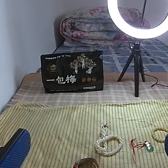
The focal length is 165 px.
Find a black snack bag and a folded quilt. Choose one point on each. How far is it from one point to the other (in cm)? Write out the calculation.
Black snack bag: pixel (72, 74), depth: about 61.5 cm
Folded quilt: pixel (90, 27), depth: about 127.1 cm
Gap across the image: about 42.5 cm
Depth gap = 127.1 - 61.5 = 65.6 cm
Total distance = sqrt(gap across the image^2 + depth gap^2) = sqrt(42.5^2 + 65.6^2) = 78.2 cm
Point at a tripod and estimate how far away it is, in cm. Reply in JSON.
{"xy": [136, 65], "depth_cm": 61.4}
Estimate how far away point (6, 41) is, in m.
0.541
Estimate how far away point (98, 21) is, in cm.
125.2
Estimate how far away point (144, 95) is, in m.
0.611
